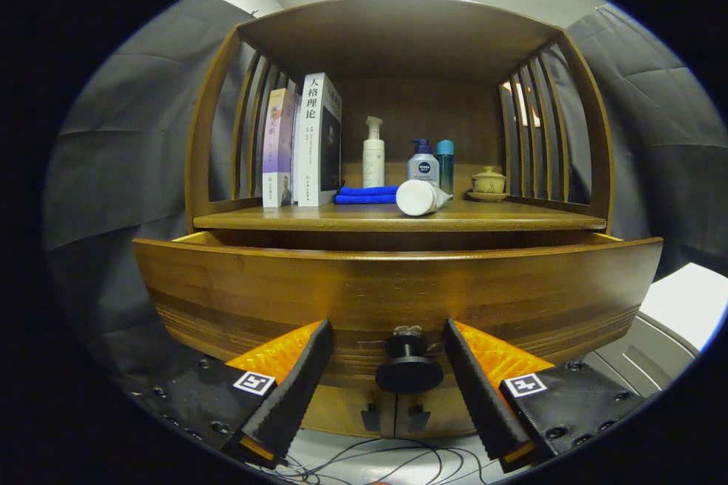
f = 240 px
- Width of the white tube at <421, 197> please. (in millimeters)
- 43 millimeters
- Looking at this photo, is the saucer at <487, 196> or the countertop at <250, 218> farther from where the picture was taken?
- the saucer
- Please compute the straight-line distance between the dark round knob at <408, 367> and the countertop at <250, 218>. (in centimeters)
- 23.1 centimeters
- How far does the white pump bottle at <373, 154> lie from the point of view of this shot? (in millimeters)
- 439 millimeters
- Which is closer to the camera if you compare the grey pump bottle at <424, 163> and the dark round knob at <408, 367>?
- the dark round knob
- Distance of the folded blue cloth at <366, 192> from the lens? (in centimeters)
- 39.5 centimeters
